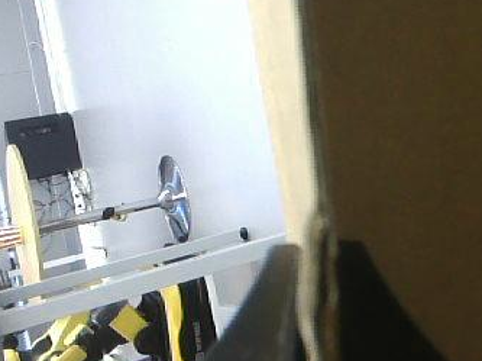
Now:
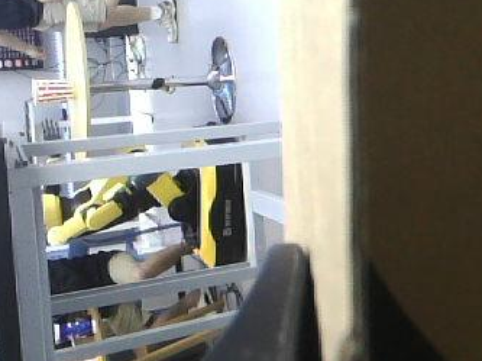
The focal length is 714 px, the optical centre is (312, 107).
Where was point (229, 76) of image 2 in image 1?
[180, 193]
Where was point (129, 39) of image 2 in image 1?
[72, 175]
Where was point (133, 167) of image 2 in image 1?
[93, 298]
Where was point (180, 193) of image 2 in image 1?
[145, 324]
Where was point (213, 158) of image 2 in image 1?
[174, 276]
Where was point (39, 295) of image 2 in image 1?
out of view
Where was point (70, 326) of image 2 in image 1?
out of view
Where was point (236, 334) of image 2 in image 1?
on the gripper
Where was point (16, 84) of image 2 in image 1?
out of view
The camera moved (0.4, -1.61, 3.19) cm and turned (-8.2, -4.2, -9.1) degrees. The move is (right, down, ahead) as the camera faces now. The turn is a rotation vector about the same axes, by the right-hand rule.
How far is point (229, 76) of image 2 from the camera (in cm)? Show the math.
Same point in image 1: (180, 193)
Lens distortion: small
Without the rotation = (180, 193) rotated by (8.2, 4.2, 9.1) degrees = (230, 73)
Disparity in y = 73 − 76 = -3 px, too small to triangulate
Depth ≈ 307.7 cm
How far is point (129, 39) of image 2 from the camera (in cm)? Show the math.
Same point in image 1: (72, 175)
Lens distortion: small
Without the rotation = (72, 175) rotated by (8.2, 4.2, 9.1) degrees = (129, 39)
Disparity in x = 129 − 129 = 0 px, too small to triangulate
Depth ≈ 410.6 cm
